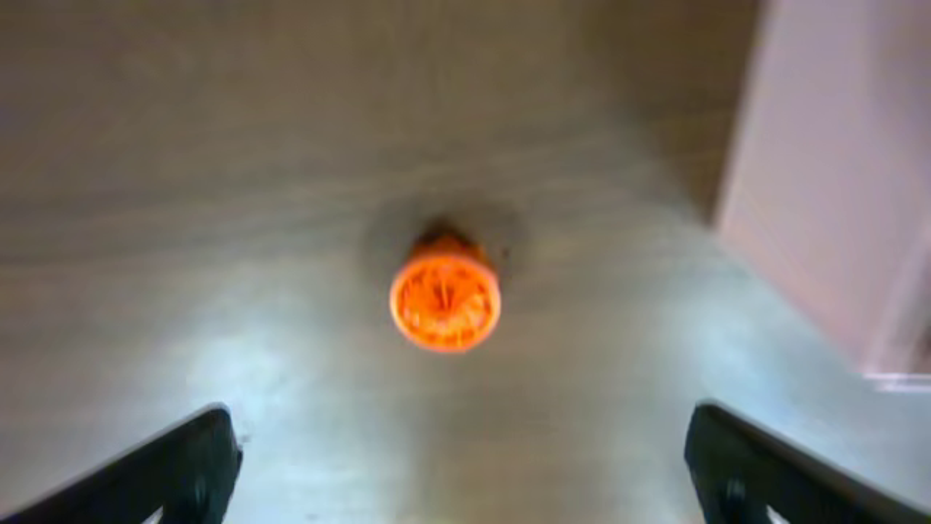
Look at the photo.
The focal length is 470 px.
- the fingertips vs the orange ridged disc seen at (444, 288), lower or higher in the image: lower
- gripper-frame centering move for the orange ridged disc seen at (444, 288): left 1 centimeter, down 3 centimeters
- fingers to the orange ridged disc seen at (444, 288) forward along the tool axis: 12 centimeters
